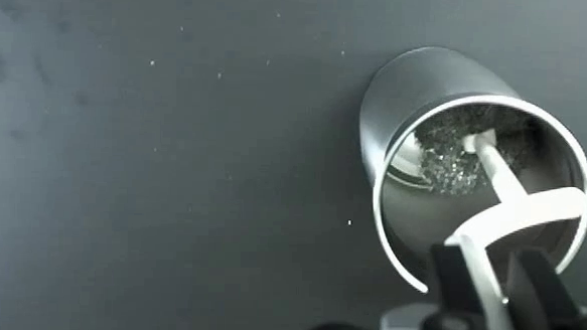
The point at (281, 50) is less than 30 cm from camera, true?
no
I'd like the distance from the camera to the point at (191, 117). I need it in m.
I'd say 0.523 m.
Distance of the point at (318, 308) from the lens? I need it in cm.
Roughly 54.3 cm from the viewpoint.
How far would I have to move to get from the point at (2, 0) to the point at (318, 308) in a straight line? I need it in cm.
Straight line: 30.2 cm.
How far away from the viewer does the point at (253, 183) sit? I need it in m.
Estimated at 0.528 m.
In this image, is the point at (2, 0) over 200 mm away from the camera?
yes
